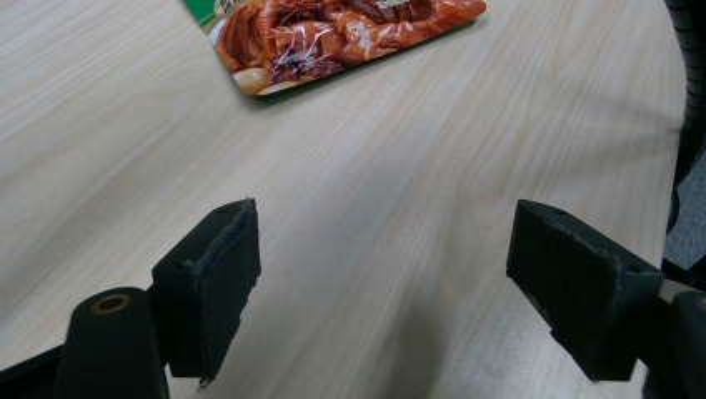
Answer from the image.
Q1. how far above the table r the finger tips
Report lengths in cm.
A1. 3.6

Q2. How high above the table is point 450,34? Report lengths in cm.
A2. 0.0

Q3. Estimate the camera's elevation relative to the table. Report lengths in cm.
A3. 13.7

